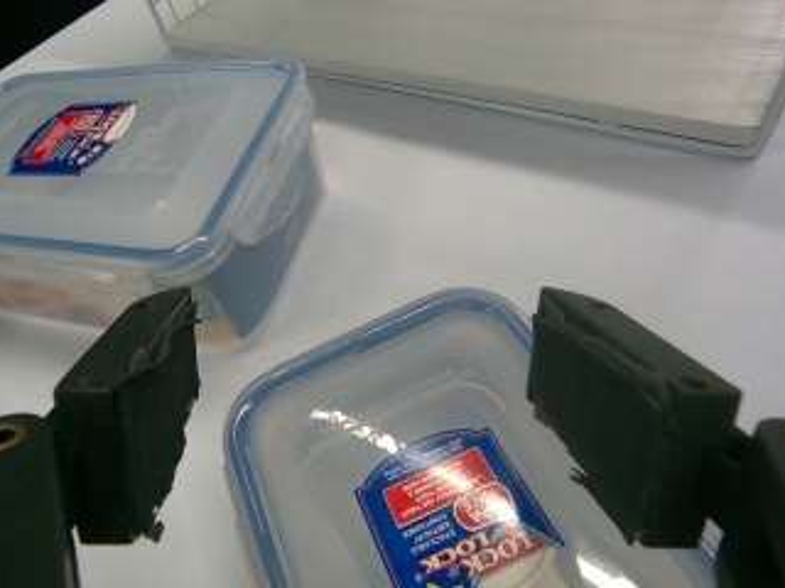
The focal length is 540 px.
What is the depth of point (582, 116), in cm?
25.7
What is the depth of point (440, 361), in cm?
14.7
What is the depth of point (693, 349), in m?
0.185
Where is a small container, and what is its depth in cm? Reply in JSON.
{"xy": [118, 184], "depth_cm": 20.5}
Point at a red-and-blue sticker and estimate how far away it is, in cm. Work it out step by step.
Pixel: (464, 532)
Edge pixels: (383, 557), (525, 486)
Apparent span = √((525 - 383)² + (557 - 486)²) = 159 px
Actual span ≈ 3.6 cm
Depth = focal length · actual span / apparent span = 540 · 3.6 / 159 = 12.2 cm
